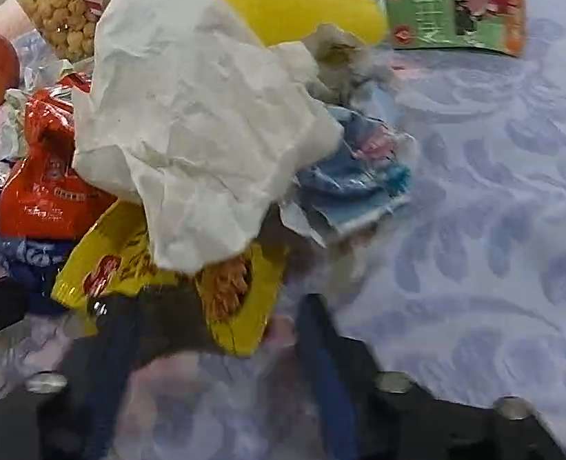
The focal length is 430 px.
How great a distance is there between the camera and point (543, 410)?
0.096 metres

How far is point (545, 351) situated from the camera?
0.106m

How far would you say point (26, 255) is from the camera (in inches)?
5.71

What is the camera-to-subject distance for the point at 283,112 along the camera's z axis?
10.3 cm

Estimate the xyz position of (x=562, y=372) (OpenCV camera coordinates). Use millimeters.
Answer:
(83, 43, 100)

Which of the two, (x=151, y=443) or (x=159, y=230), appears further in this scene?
(x=151, y=443)

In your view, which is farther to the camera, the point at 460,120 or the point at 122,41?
the point at 460,120

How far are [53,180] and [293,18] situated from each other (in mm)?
113

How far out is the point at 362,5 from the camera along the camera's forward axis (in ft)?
0.507

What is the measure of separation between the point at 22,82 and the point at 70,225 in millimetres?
338

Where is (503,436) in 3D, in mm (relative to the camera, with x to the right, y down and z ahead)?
(44, 40, 68)

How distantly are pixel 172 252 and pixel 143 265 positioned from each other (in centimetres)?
3.7

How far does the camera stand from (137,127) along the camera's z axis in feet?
0.312

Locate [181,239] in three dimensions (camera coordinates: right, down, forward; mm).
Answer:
(-23, 2, 95)

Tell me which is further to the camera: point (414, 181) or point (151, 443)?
point (414, 181)

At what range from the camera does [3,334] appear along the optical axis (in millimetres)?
160

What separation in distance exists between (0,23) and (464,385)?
74.81 inches

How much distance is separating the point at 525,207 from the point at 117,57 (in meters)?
0.139

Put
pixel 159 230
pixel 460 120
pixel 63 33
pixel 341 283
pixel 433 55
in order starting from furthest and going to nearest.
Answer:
1. pixel 63 33
2. pixel 433 55
3. pixel 460 120
4. pixel 341 283
5. pixel 159 230

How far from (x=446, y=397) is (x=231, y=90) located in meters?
0.101

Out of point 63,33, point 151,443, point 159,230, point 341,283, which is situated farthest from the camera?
point 63,33

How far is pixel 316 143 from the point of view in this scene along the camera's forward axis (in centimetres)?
10.8

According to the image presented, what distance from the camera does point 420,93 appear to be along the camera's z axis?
0.609ft
